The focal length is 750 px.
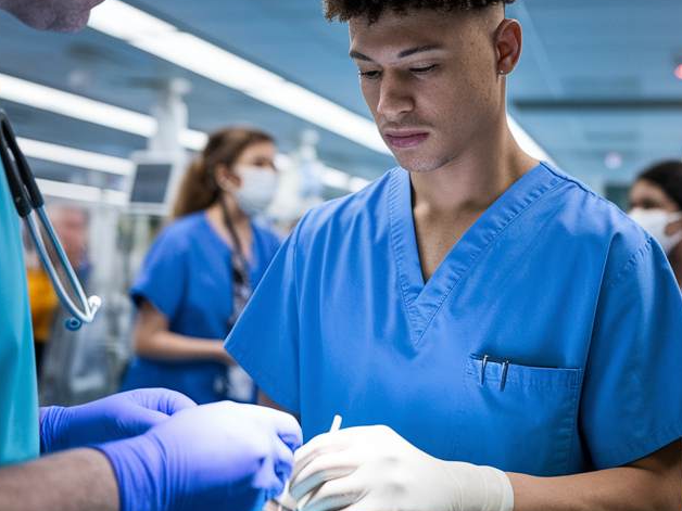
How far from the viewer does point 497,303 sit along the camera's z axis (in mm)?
1198

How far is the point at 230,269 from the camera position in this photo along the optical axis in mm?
3000

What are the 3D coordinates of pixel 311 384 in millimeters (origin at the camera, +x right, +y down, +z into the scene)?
(-51, 225, 1341)

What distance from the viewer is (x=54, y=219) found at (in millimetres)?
4785

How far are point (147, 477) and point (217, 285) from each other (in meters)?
2.24

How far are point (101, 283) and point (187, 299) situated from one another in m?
2.04

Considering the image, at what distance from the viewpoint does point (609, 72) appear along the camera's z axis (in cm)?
618

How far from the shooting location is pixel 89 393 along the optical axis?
4302 mm

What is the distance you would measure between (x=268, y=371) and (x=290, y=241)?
25 centimetres

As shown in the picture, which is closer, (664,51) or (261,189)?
(261,189)

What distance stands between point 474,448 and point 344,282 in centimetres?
36

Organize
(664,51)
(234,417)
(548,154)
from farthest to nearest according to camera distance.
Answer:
(548,154) > (664,51) > (234,417)

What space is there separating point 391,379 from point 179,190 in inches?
92.3

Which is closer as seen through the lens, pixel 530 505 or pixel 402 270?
pixel 530 505

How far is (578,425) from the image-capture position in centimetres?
119

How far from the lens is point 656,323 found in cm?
115

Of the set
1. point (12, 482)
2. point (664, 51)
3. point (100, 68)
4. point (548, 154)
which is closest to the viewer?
point (12, 482)

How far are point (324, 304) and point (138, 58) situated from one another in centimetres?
545

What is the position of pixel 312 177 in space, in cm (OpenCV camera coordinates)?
(-30, -83, 791)

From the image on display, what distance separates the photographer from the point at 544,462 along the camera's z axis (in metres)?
1.14

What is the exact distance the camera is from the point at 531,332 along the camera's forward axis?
3.81 feet

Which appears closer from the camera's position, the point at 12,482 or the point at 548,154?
the point at 12,482

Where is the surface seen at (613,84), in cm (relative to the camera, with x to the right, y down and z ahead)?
(245, -155, 659)
